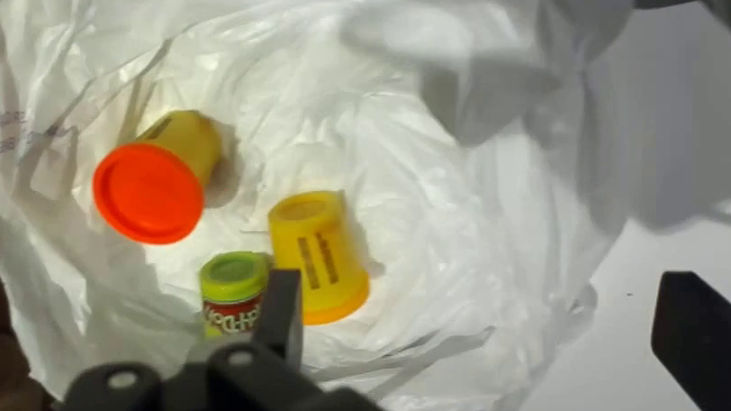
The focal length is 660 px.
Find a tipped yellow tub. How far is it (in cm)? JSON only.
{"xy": [318, 257], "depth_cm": 32.8}
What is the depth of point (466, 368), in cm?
36.2
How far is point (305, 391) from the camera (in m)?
0.104
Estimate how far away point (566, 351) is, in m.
0.400
